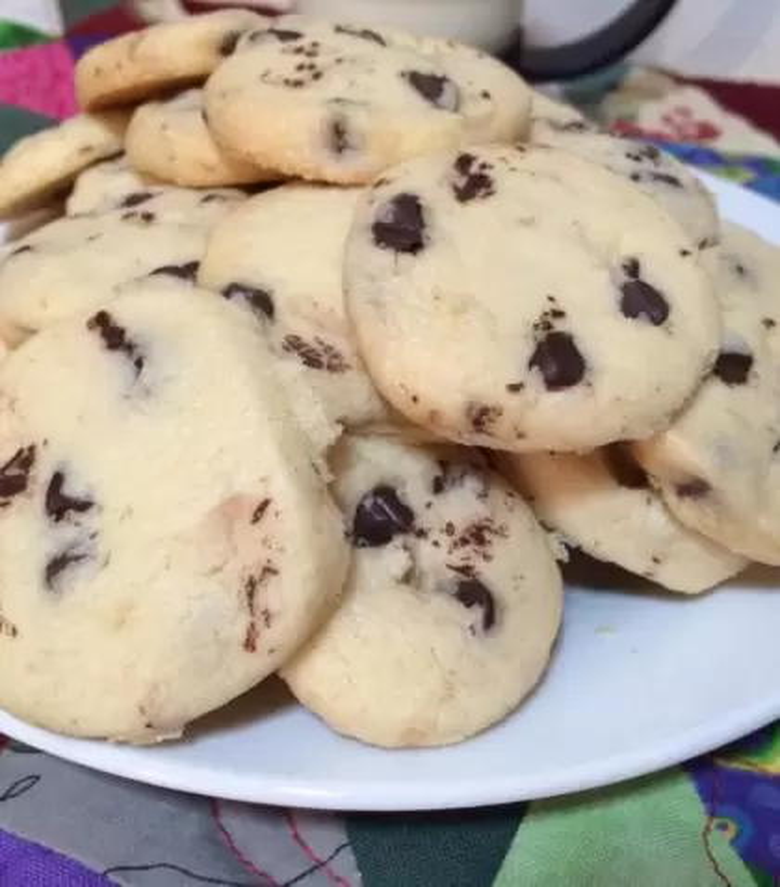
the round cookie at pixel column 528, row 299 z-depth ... 25.3 centimeters
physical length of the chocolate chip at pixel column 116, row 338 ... 1.0 centimeters
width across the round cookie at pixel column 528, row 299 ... 5.7 centimeters
